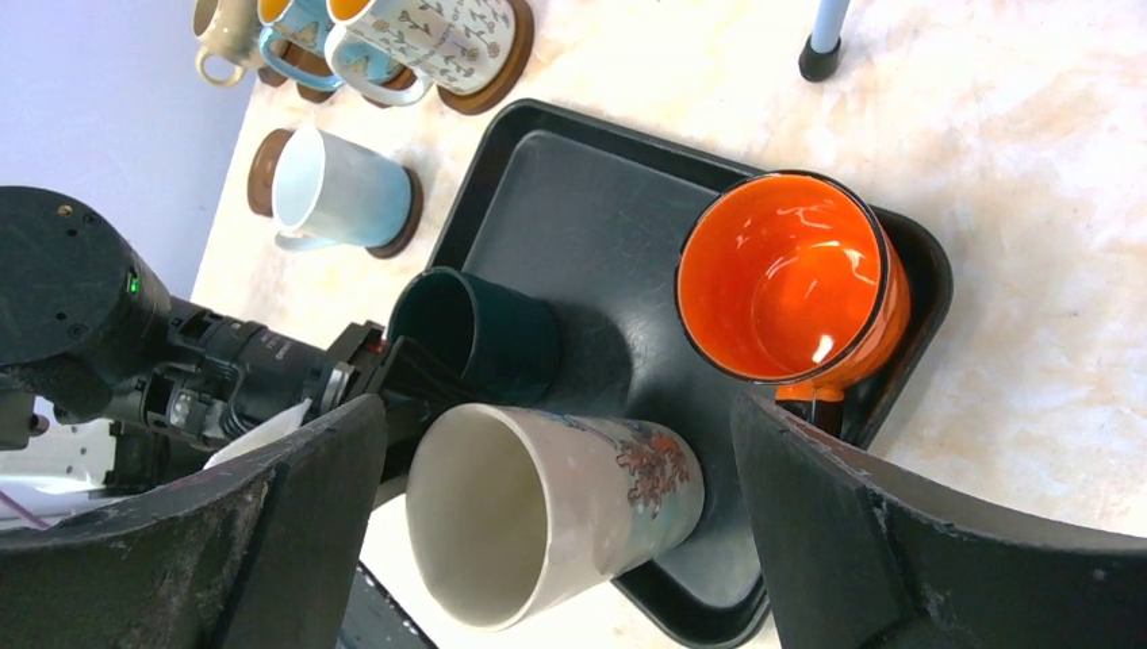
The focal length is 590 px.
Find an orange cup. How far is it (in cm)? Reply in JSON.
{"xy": [790, 269], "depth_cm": 31.1}
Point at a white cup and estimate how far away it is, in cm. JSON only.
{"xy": [555, 496], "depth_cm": 22.2}
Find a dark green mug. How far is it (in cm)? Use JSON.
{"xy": [479, 325], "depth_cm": 33.9}
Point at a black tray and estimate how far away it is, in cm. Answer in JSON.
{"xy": [583, 199], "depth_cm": 41.6}
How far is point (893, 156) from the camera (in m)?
0.297
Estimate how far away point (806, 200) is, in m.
0.258
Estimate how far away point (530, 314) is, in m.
0.388
